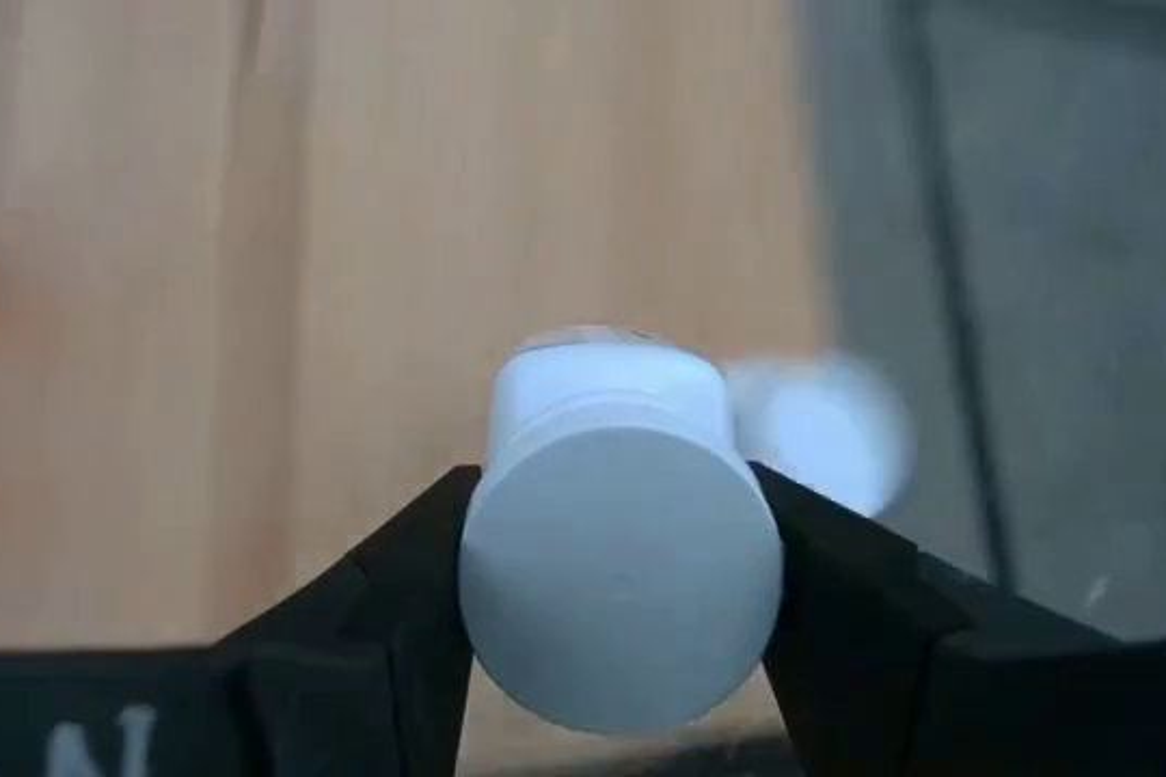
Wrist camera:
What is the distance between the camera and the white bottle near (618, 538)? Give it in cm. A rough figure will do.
8 cm.
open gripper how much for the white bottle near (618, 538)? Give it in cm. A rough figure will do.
4 cm.
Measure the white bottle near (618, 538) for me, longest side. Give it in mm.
55 mm.
